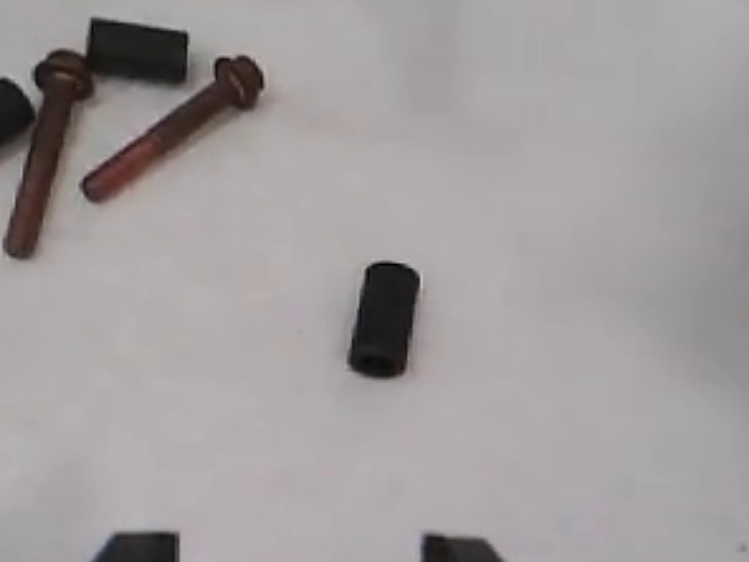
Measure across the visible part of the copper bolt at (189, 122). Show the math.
Physical size ≈ 7.1 cm
Opposite edges: (100, 202), (257, 63)
Apparent size = √((257 - 100)² + (202 - 63)²) = 210 px
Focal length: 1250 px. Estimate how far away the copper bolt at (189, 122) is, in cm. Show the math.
Distance from the camera = focal length · physical size / apparent size = 1250 · 7.1 / 210 = 42.3 cm
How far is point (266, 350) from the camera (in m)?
0.376
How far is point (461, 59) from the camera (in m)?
0.445
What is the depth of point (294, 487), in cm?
35.6
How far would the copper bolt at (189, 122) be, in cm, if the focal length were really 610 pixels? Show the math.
Distance from the camera = focal length · physical size / apparent size = 610 · 7.1 / 210 = 20.6 cm
